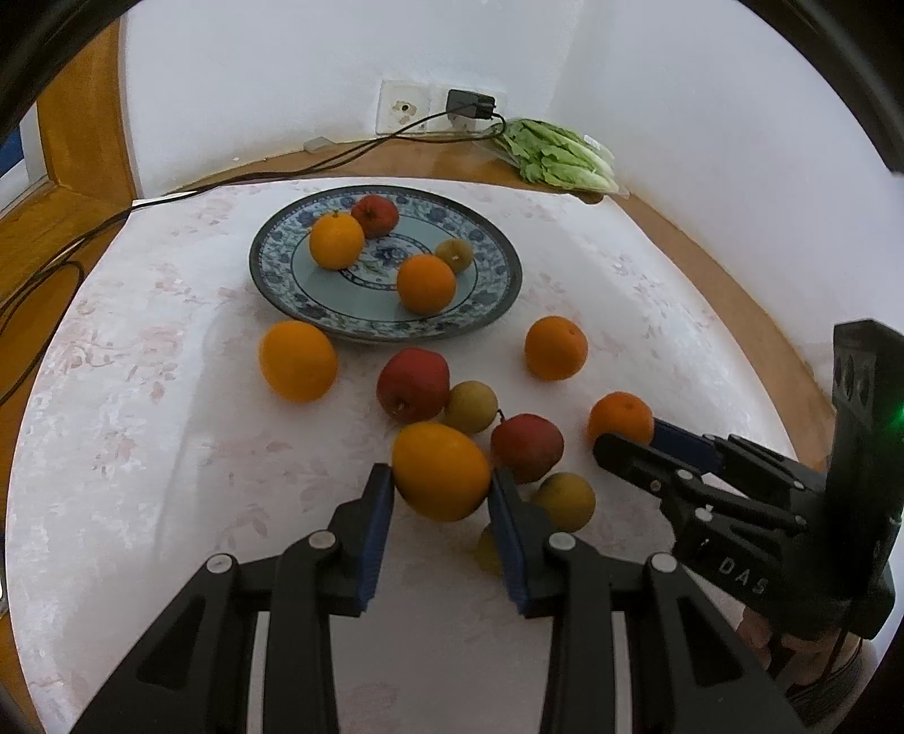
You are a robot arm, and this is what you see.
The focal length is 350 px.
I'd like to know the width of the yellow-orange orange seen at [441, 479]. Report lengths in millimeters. 35 mm.
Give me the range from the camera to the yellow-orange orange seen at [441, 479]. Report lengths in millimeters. 104 mm.
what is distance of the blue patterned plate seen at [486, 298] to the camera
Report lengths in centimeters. 20.3 cm.
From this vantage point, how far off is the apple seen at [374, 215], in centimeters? 20.5 cm.
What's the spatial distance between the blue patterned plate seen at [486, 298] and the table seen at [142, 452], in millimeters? 206 mm.
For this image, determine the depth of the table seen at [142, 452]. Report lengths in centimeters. 11.6 cm.
